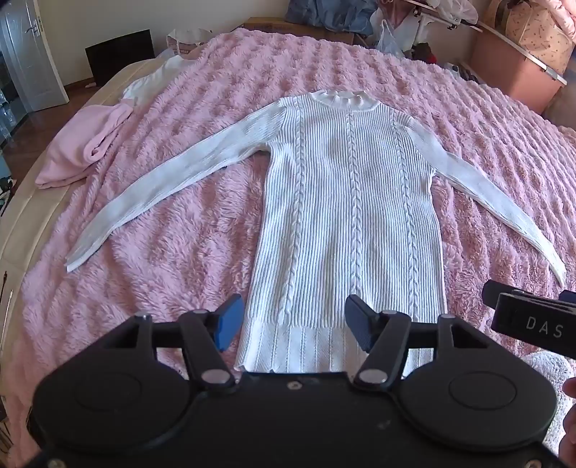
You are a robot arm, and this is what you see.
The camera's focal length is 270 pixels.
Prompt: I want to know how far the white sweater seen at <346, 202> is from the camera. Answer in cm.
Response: ~41.1 cm

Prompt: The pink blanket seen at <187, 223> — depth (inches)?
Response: ~14.9 in

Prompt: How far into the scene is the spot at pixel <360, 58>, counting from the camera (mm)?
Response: ~760 mm

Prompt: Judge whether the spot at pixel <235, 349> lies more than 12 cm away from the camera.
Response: Yep

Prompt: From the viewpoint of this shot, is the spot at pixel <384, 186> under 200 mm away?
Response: Nope

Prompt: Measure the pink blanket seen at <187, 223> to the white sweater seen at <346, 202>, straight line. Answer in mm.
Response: ~243 mm

